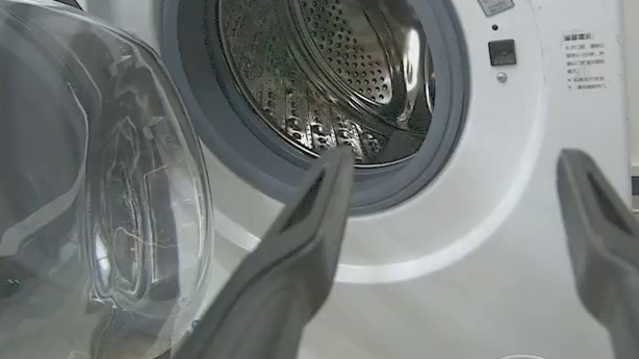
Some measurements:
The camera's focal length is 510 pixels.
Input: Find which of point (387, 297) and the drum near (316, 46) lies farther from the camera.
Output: The drum near (316, 46) is more distant.
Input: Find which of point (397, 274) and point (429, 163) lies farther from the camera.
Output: Point (397, 274) is more distant.
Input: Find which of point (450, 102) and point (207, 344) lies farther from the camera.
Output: Point (450, 102) is more distant.
